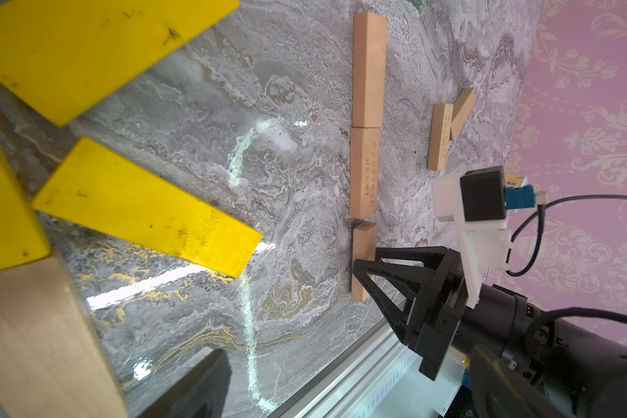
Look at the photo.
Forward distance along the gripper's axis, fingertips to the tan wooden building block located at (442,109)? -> 10 in
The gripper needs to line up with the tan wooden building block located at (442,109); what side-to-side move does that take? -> 4 in right
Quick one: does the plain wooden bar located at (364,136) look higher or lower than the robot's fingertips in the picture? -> higher
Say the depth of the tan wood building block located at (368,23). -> 7 in
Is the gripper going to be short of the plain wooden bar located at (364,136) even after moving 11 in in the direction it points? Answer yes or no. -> no
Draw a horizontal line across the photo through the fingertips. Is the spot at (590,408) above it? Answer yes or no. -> no
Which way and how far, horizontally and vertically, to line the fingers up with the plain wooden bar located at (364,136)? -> 0 in right; 2 in up
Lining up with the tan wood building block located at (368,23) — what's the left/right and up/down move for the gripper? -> 1 in right; 5 in up
